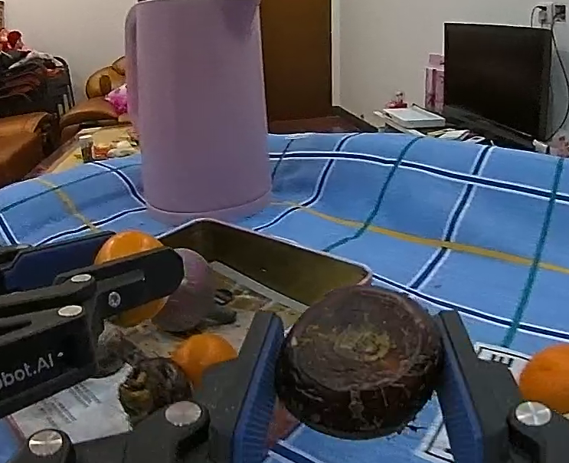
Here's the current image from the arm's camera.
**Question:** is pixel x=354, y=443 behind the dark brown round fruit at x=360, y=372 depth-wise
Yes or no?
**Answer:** yes

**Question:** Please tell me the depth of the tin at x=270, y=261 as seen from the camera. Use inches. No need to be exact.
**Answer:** 13

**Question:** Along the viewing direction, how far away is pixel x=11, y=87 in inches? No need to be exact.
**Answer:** 137

